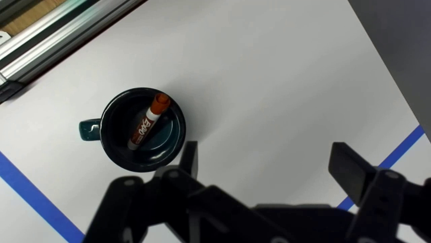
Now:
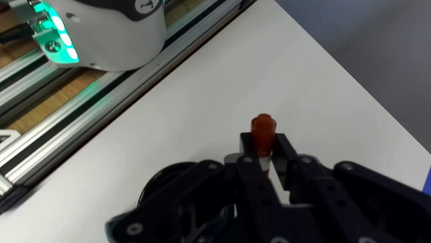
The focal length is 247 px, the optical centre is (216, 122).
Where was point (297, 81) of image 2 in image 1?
[295, 19]
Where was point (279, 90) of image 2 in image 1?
[272, 27]
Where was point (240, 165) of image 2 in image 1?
on the gripper
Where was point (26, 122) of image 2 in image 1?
[18, 24]
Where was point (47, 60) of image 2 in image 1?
out of view
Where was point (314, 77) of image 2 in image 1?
[317, 17]
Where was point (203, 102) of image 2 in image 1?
[189, 29]
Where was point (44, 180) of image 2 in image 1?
[37, 79]
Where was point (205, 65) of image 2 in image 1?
out of view
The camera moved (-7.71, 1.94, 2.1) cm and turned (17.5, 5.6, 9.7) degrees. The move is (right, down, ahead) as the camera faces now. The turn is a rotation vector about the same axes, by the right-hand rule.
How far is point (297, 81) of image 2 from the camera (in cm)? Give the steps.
Same point in image 1: (295, 19)
Lens distortion: small
With the camera's turn undone = (295, 19) rotated by (-17.5, -5.6, -9.7) degrees = (254, 92)
Shift in x = 254 - 297 = -43 px
Pixels from centre = 254 - 216 = 38 px
Depth = (focal length * move right - pixels from centre * move ahead) / shift = (247 * (-7.71) - 38 * 2.1) / (-43) = (-1904.37 - 79.8) / (-43) = -1984.17 / (-43) = 46.1 cm
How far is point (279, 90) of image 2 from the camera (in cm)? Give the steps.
Same point in image 1: (272, 27)
Lens distortion: small
With the camera's turn undone = (272, 27) rotated by (-17.5, -5.6, -9.7) degrees = (235, 102)
Shift in x = 235 - 279 = -44 px
Pixels from centre = 235 - 216 = 19 px
Depth = (focal length * move right - pixels from centre * move ahead) / shift = (247 * (-7.71) - 19 * 2.1) / (-44) = (-1904.37 - 39.9) / (-44) = -1944.27 / (-44) = 44.2 cm
